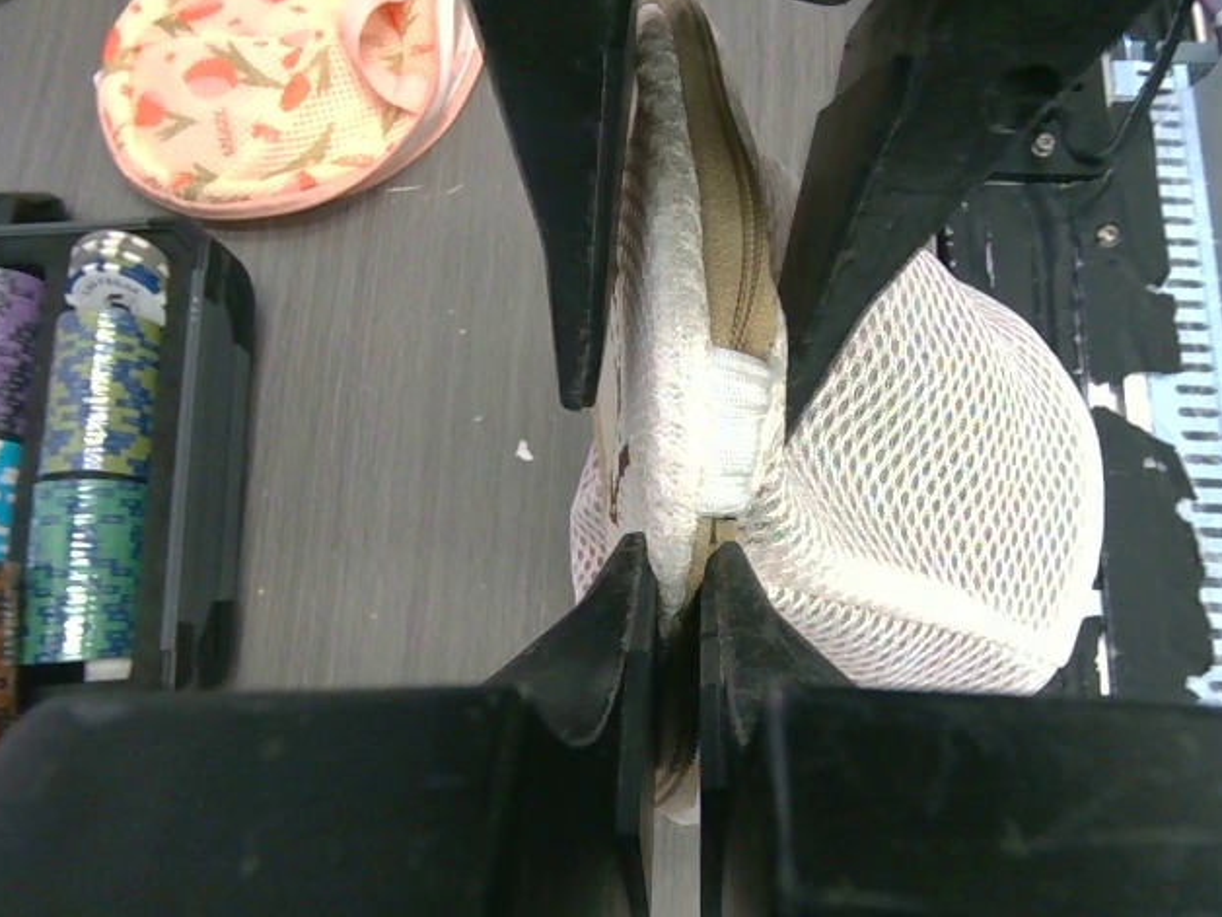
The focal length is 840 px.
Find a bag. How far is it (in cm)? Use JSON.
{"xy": [279, 88], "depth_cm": 39.9}
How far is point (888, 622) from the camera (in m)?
0.19
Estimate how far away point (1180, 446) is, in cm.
37.8
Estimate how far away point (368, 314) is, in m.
0.41
